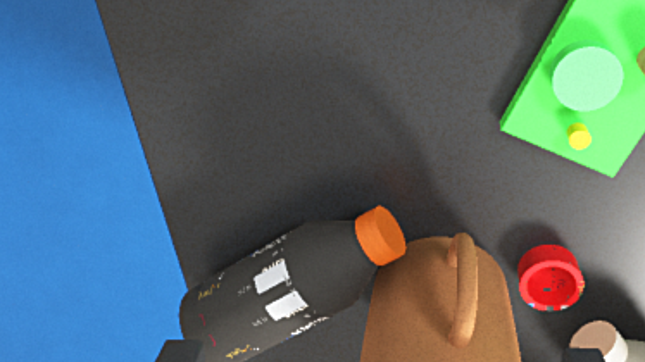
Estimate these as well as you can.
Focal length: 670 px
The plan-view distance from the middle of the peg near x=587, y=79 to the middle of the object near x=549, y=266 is 5 inches.
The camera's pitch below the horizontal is 58°.
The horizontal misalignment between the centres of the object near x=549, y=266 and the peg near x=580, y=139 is 4 inches.
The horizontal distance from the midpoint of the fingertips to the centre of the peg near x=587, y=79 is 3 inches.
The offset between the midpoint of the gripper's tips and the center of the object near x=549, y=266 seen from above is 6 inches.
